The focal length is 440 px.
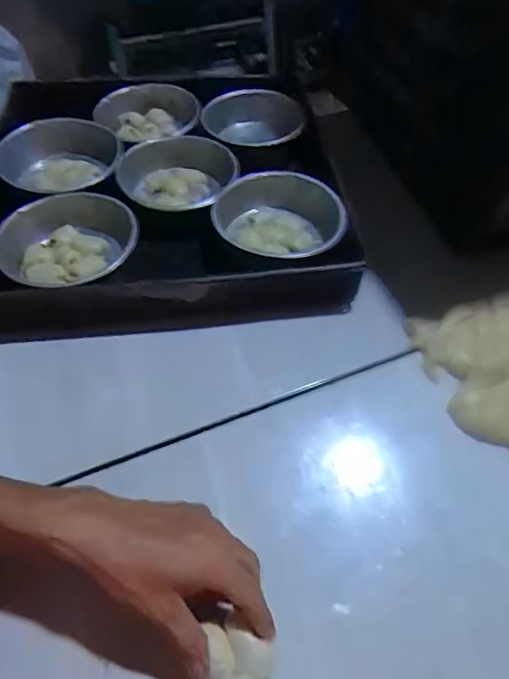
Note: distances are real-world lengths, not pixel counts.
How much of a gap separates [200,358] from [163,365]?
0.175 ft

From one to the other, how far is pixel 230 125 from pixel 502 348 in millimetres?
554

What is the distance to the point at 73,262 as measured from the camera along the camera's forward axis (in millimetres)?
525

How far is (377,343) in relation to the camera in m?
0.602

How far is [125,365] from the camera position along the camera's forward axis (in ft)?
2.025

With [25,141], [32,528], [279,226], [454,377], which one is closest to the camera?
[32,528]

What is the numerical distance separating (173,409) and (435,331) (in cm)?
38.6

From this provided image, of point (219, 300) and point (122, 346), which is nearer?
point (219, 300)

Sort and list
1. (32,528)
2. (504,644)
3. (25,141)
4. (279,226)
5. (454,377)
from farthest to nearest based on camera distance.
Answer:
(25,141) → (279,226) → (454,377) → (504,644) → (32,528)

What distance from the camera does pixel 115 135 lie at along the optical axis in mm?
645

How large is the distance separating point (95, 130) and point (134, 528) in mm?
567

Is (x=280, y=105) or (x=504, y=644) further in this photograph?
(x=280, y=105)

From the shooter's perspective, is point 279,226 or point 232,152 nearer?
point 279,226

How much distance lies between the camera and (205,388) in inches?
25.42

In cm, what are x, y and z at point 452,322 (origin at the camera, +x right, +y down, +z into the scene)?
(22.4, -1.9, 48.8)

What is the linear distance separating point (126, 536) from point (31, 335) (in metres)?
0.295

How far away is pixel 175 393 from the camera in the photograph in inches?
25.52

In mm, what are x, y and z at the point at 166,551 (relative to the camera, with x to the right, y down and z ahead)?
(-59, 141, 295)

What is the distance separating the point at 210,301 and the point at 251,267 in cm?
6.1

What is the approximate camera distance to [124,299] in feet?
1.568

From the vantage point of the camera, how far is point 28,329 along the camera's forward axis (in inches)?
19.35

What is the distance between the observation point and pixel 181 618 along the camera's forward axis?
292mm

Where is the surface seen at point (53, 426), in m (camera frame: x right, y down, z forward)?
(-0.291, 0.126, 0.649)
